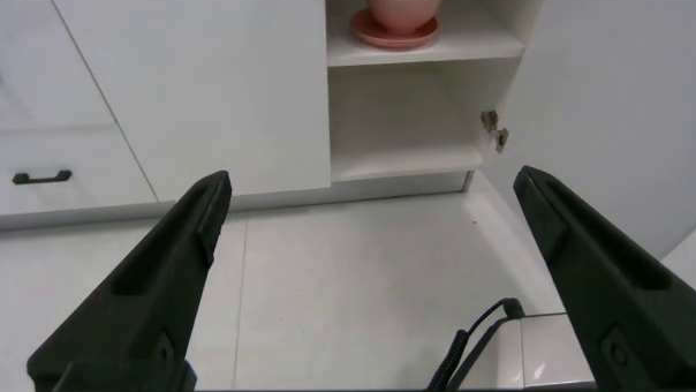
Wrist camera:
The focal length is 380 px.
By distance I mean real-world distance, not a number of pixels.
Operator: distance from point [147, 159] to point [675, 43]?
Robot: 33 in
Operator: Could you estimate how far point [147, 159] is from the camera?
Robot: 29 in
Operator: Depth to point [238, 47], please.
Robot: 24 in
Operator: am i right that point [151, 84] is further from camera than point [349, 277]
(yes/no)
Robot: No
